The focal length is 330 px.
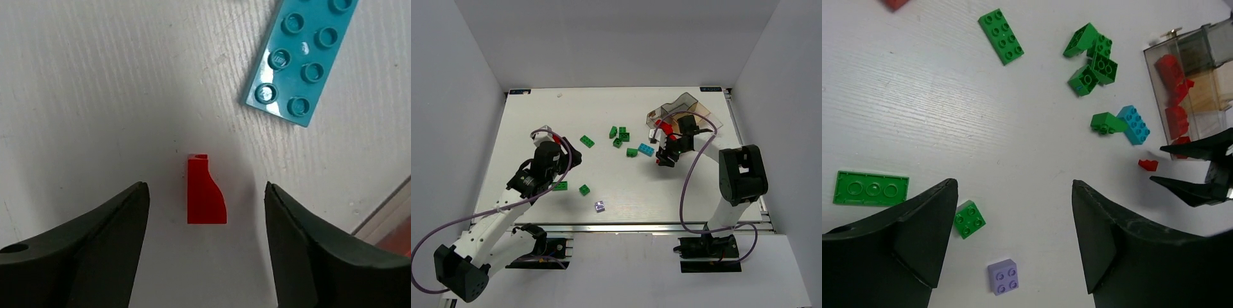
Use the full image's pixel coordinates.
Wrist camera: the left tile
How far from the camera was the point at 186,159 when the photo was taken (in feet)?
0.55

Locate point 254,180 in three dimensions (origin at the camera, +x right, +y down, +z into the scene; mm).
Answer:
(26, 14, 171)

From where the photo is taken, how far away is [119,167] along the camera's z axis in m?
0.17

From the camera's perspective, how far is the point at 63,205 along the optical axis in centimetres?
17.1

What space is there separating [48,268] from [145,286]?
125 mm

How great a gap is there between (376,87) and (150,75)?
0.376 feet

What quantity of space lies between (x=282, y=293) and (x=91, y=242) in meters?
0.06

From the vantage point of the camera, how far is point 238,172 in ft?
0.56

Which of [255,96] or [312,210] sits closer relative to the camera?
[255,96]

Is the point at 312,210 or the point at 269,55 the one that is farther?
the point at 312,210

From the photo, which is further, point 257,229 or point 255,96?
point 257,229

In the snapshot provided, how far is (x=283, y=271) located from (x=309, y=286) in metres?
0.03

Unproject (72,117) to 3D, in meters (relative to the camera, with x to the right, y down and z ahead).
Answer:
(-0.065, -0.018, 0.164)

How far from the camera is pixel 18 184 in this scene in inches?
6.64

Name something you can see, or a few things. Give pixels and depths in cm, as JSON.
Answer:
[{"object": "cyan brick", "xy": [303, 44], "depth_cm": 14.1}]

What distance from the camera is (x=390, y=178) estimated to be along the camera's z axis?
172mm

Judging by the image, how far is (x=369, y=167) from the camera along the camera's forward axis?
171 mm

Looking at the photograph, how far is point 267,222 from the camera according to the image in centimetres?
14.2
